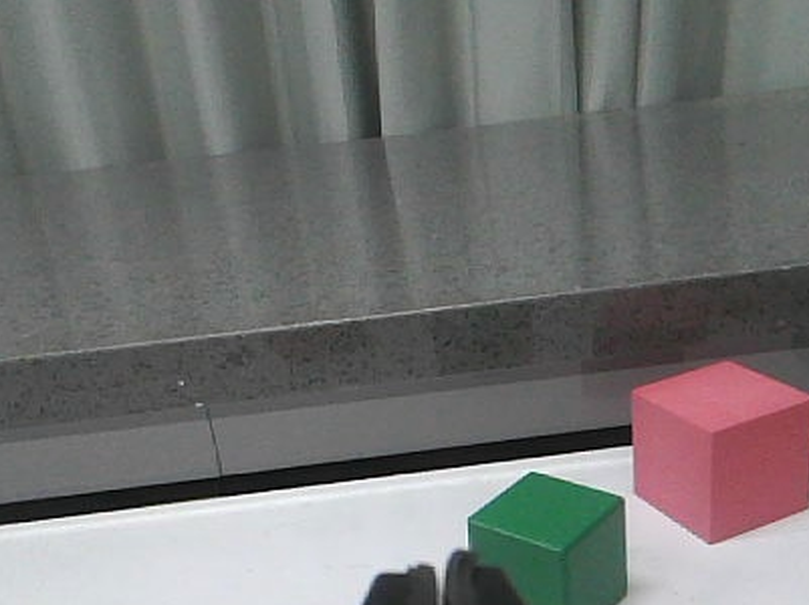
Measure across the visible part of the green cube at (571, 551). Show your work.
Physical size ≈ 6.6 cm
Opposite edges: (512, 487), (617, 601)
Size in the image = √((617 − 512)² + (601 − 487)²) = 155 px
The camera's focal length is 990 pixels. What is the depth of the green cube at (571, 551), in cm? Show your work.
Distance = focal length × physical size ÷ size in the image = 990 × 6.6 ÷ 155 = 42.2 cm
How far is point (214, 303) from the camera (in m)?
0.570
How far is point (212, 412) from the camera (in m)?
0.541
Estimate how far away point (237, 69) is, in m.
1.087
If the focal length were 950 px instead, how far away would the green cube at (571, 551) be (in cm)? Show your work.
Distance = focal length × physical size ÷ size in the image = 950 × 6.6 ÷ 155 = 40.5 cm
